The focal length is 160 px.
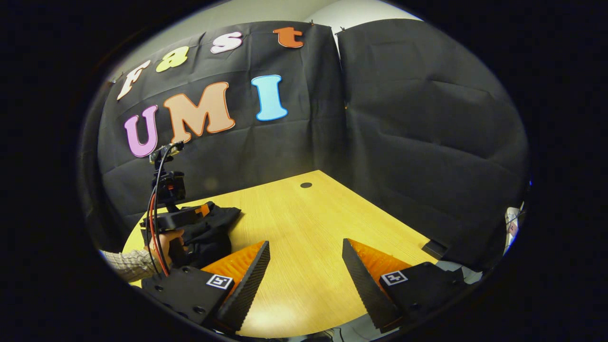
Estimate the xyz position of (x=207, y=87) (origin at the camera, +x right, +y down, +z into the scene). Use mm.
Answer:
(-466, -558, 527)

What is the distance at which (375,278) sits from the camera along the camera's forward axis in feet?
0.237

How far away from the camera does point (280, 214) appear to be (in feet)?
1.617

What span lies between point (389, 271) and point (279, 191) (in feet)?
2.004

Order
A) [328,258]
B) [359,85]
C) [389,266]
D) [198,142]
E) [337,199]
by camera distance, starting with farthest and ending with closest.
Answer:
[359,85]
[198,142]
[337,199]
[328,258]
[389,266]

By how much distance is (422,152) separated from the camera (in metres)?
0.574

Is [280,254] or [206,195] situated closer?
[280,254]

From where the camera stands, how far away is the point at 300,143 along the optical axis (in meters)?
0.831

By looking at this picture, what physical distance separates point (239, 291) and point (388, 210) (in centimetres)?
98.9

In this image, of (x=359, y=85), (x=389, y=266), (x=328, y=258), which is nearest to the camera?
(x=389, y=266)

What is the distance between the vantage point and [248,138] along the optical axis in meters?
0.724

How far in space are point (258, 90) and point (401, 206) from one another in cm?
105.5

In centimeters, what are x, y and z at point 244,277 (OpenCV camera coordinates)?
(-3.6, 6.7, 8.0)

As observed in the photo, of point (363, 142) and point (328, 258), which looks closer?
point (328, 258)

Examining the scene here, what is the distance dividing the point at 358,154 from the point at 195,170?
961 millimetres

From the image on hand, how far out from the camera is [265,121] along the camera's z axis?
2.366 feet

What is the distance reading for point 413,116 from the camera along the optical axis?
21.37 inches

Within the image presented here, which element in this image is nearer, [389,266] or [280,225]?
[389,266]

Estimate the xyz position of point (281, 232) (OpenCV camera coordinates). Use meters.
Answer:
(-0.052, 0.143, 0.406)

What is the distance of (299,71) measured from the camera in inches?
26.09

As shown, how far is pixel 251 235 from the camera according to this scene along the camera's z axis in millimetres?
402

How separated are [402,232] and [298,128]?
731mm

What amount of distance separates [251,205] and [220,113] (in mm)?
526
